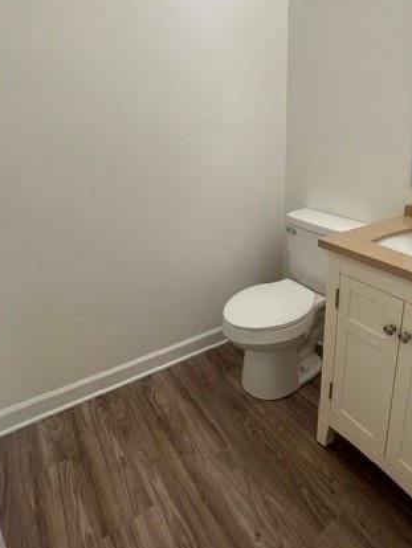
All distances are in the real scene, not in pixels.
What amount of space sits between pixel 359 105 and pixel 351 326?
100 cm

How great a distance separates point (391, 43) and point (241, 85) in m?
0.70

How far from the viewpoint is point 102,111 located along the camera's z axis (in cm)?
143

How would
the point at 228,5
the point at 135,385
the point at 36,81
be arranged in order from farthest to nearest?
1. the point at 135,385
2. the point at 228,5
3. the point at 36,81

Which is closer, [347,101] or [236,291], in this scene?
[347,101]

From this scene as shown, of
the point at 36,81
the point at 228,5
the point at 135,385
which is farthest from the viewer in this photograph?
the point at 135,385

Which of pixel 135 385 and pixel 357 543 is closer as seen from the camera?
pixel 357 543

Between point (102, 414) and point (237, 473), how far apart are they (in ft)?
2.22

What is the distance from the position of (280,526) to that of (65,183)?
1.48 m

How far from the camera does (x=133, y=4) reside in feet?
4.36

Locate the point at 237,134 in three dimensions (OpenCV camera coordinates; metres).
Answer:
(0.17, -0.75, 1.80)

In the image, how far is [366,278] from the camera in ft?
3.82

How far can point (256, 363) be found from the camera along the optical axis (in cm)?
179

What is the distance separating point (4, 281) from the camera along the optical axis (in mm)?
1492

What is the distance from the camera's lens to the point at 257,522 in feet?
4.45

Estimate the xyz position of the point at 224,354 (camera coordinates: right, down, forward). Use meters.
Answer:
(0.11, 0.44, 2.15)

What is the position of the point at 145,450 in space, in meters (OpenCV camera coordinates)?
(-0.25, 0.71, 1.62)

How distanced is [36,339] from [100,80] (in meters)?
1.16

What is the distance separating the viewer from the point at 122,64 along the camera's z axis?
1397mm

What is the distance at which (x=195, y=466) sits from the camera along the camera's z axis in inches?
60.8

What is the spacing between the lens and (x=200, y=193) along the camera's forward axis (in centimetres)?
181

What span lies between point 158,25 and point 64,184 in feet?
2.63

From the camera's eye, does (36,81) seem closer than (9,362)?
Yes
